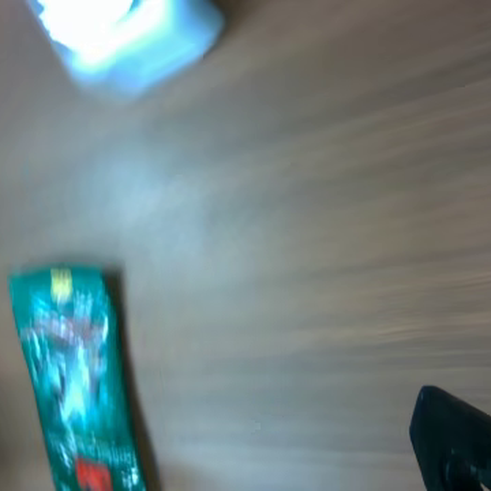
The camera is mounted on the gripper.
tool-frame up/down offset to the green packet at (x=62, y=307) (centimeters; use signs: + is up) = -16
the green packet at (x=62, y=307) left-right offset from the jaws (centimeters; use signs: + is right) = -13
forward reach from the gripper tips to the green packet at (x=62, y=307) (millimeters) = 289
